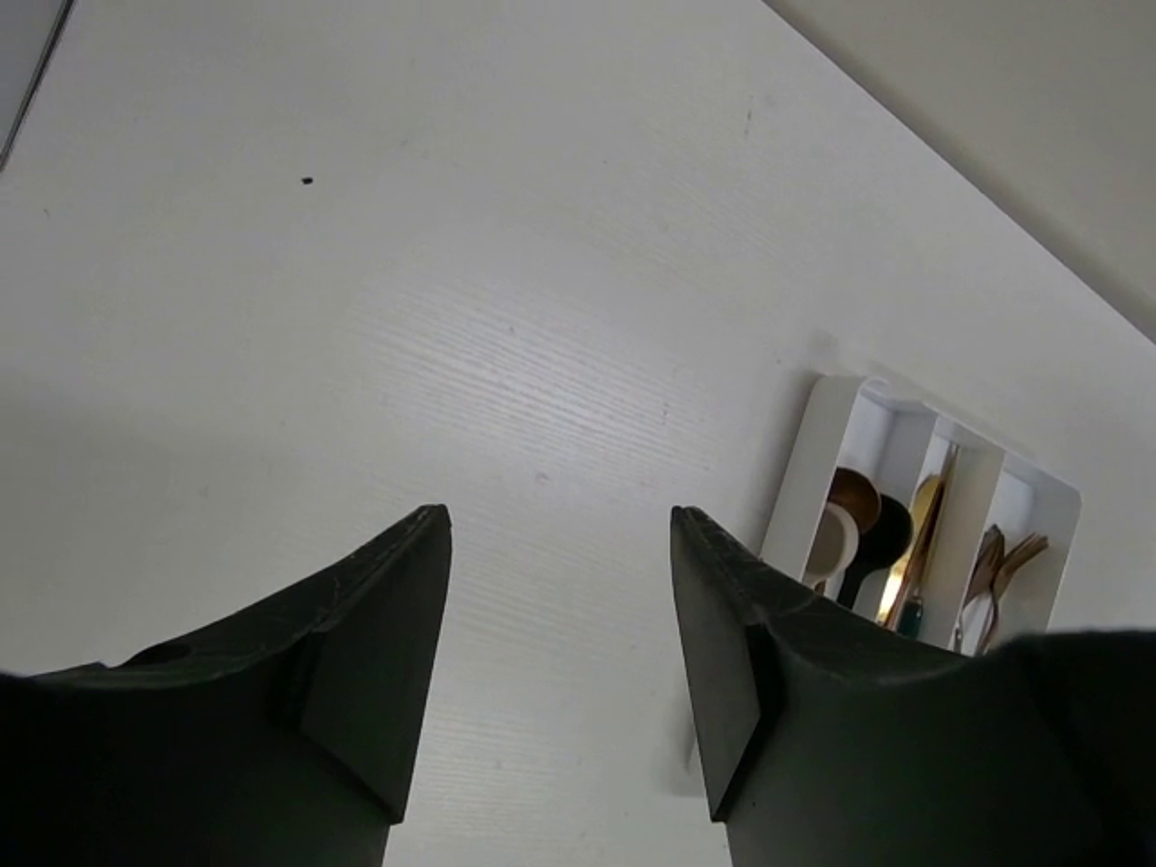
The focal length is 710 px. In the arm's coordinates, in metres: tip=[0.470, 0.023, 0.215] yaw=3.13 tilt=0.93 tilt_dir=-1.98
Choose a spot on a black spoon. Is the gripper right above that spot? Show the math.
Black spoon: pixel (885, 542)
Going straight down, the gripper lands at: (372, 457)
Gap right in the picture ≈ 0.298 m
Gap up in the picture ≈ -0.063 m
Picture right, in the arm's axes = (cos(yaw), sin(yaw)) = (cos(3.13), sin(3.13)) = (-1.000, 0.012)
Picture up, in the arm's axes = (-sin(yaw), cos(yaw)) = (-0.012, -1.000)
Move = gap right · picture right + gap up · picture up = 0.298 · (-1.000, 0.012) + (-0.063) · (-0.012, -1.000) = (-0.297, 0.067) m
Goal = tip + move = (0.470, 0.023) + (-0.297, 0.067) = (0.173, 0.090) m
Distance to move = √((-0.297)² + 0.067²) = 0.304 m
Lined up (within 0.02 m)? 0.304 ≥ 0.02, so no
